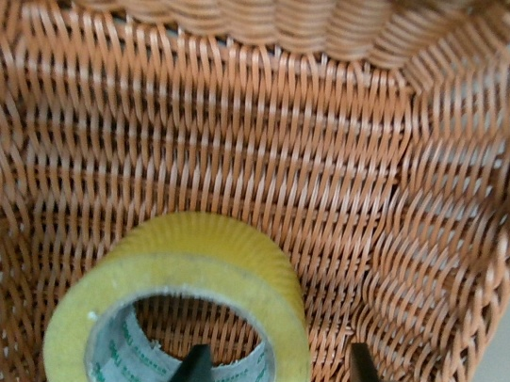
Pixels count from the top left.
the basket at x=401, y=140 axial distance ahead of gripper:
1.5 cm
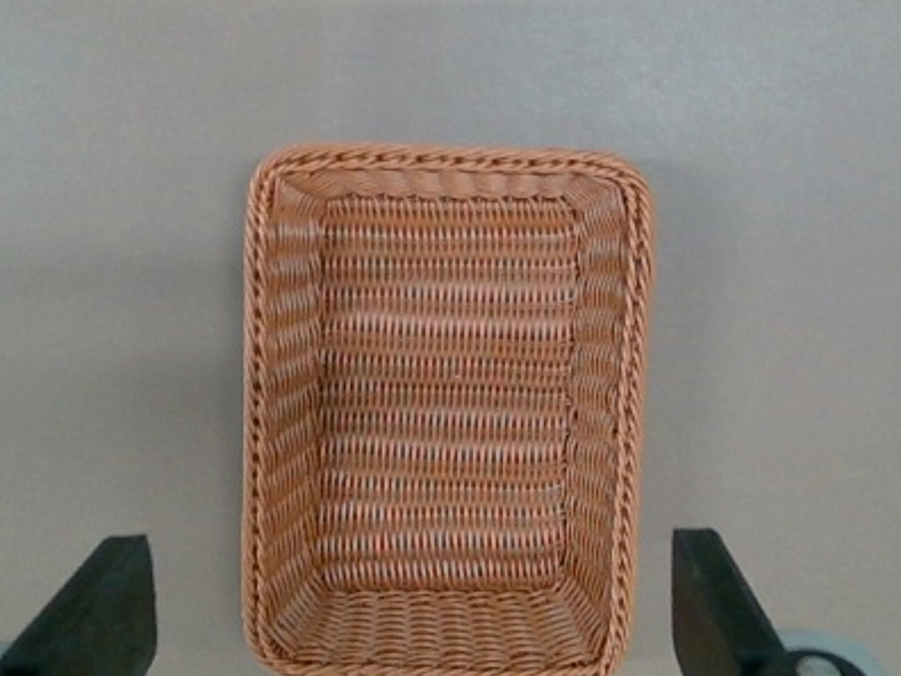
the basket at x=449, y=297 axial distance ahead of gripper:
42.2 cm
